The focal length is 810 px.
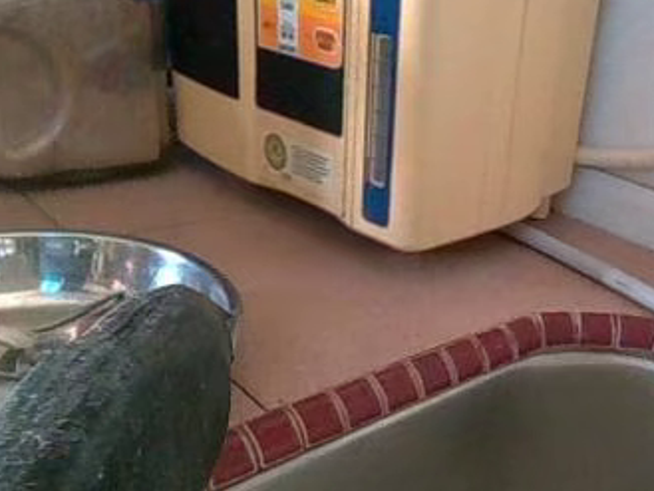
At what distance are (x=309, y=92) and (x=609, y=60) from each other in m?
0.179

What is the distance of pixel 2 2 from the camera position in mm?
447

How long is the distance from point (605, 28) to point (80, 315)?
318 mm

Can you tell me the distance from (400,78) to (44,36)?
215 mm

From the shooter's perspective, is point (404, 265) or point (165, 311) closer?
point (165, 311)

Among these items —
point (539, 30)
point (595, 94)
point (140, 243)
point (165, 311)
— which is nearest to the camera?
point (165, 311)

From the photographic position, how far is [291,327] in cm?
35.1

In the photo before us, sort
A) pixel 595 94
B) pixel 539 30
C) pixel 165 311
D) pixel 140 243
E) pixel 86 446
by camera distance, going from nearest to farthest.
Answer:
pixel 86 446
pixel 165 311
pixel 140 243
pixel 539 30
pixel 595 94

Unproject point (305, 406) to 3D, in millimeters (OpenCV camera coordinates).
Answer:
(-8, 61, 301)

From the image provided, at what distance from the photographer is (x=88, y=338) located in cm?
8.3

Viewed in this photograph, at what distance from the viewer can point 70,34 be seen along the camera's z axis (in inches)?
18.28

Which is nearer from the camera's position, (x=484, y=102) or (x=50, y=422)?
(x=50, y=422)

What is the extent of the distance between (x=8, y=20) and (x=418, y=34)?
232 mm

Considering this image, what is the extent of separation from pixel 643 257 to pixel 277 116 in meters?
0.217

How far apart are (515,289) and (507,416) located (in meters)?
0.068

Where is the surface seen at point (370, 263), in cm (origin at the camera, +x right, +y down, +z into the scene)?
(2.3, 0.9, 41.3)

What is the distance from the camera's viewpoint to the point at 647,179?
437mm

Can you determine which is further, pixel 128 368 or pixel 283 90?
pixel 283 90

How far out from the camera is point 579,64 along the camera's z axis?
427 mm

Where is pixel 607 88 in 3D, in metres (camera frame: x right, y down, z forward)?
(0.162, -0.092, 0.449)

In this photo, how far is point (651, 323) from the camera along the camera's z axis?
1.194 ft

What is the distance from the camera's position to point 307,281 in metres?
0.391

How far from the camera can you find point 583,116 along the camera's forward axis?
465 millimetres
